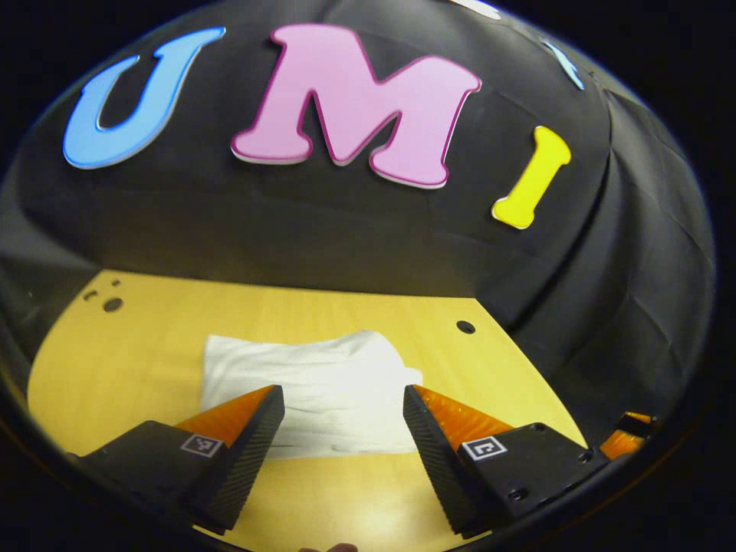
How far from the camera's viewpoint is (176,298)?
15.80 inches

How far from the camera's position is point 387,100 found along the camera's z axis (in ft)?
0.894

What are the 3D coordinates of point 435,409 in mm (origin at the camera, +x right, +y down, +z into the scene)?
(39, 82, 112)

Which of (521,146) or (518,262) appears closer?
(521,146)

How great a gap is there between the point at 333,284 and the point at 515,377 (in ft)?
1.686

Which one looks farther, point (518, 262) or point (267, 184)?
point (518, 262)

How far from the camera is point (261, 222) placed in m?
0.380

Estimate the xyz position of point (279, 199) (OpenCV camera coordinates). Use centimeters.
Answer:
(-14.0, -14.0, 35.8)

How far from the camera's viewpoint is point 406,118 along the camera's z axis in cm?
29.8

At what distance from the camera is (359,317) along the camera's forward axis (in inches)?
20.29

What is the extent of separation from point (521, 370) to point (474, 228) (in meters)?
0.425

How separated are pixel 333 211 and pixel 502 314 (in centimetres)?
71.0

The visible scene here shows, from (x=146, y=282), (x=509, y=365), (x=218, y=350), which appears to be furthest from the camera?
(x=509, y=365)

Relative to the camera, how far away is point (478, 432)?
0.269 ft

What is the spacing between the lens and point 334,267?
0.495 metres

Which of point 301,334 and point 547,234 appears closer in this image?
point 301,334

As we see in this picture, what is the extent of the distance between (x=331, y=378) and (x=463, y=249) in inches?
16.34

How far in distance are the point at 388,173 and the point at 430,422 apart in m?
0.377

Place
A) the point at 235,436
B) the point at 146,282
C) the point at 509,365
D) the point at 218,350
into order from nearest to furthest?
the point at 235,436
the point at 218,350
the point at 146,282
the point at 509,365

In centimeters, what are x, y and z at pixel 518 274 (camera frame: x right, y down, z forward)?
(45.5, -0.8, 64.0)

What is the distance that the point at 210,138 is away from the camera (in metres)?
0.247

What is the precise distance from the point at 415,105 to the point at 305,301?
475mm

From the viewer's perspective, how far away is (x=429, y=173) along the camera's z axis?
375mm
